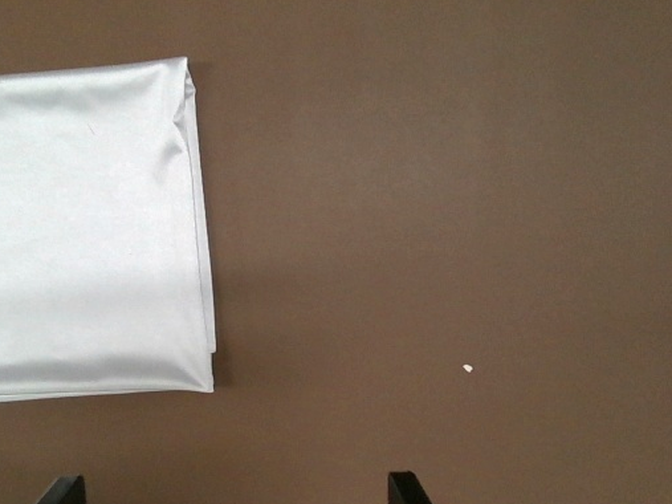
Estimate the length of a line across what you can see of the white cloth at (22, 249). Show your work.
True size ≈ 34.9 cm
Opposite edges: (13, 76), (31, 399)
Size in the image = √((31 − 13)² + (399 − 76)²) = 324 px
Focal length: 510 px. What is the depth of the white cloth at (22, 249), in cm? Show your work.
Distance from the camera = focal length × true size / size in the image = 510 × 34.9 / 324 = 54.9 cm
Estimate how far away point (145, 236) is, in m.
0.55
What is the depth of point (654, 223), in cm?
52.9
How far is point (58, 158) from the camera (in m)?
0.54
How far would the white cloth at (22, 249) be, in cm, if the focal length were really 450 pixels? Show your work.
Distance from the camera = focal length × true size / size in the image = 450 × 34.9 / 324 = 48.5 cm
